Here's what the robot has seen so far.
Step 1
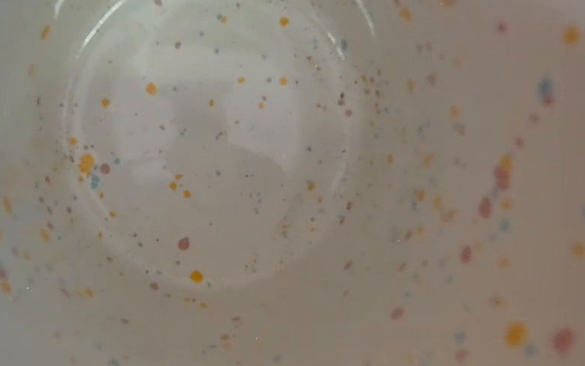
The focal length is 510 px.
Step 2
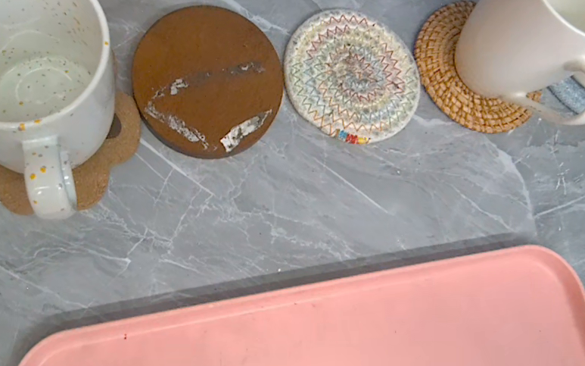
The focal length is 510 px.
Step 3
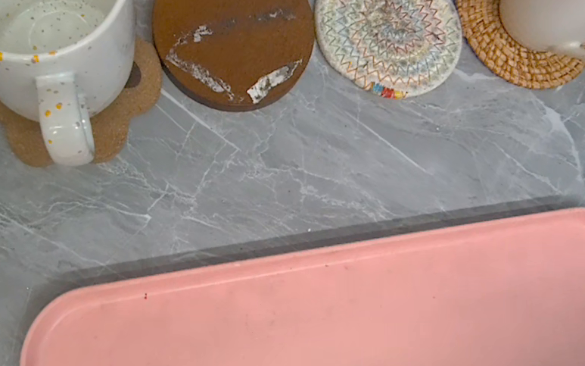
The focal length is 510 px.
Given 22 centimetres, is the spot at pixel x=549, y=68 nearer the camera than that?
no

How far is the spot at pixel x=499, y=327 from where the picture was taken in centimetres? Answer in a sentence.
I'd say 33.8 centimetres.

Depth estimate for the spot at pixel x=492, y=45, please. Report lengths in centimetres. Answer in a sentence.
It's about 38.7 centimetres away.

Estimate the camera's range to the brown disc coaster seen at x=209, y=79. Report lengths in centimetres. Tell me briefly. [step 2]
35.6 centimetres.

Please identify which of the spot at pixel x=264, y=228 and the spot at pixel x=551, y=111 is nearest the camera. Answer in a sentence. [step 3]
The spot at pixel x=264, y=228 is closer to the camera.

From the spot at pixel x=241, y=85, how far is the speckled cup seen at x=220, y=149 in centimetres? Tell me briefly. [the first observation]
Roughly 1.6 centimetres in a straight line.

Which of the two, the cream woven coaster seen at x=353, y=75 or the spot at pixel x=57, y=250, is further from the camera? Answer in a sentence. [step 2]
That would be the cream woven coaster seen at x=353, y=75.

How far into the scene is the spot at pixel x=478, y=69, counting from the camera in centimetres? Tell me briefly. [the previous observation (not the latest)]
39.7 centimetres or so.

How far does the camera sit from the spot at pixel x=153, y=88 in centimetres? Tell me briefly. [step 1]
Maybe 12.4 centimetres.

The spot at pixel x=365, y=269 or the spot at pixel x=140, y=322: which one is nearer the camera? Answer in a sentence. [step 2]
Pretty sure it's the spot at pixel x=140, y=322.

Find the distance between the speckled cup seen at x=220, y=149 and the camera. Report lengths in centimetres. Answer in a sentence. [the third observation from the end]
The depth is 12.9 centimetres.

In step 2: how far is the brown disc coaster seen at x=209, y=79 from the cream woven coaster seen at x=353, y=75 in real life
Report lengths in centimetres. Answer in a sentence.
It comes to 11.1 centimetres.

